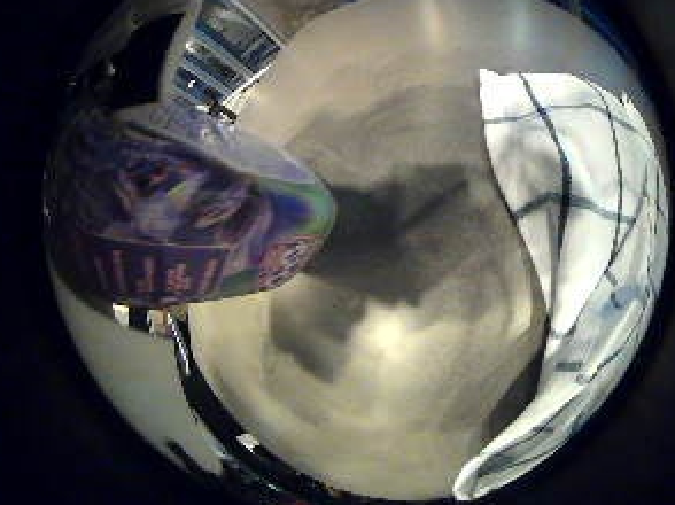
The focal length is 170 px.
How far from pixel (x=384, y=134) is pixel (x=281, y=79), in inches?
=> 10.5 in
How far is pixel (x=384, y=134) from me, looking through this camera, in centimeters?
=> 9.4 cm
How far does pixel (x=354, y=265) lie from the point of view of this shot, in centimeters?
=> 10.4 cm
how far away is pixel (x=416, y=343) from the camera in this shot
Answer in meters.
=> 0.082 m
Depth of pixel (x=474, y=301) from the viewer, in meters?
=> 0.068 m
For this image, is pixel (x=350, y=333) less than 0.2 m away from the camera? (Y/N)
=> Y
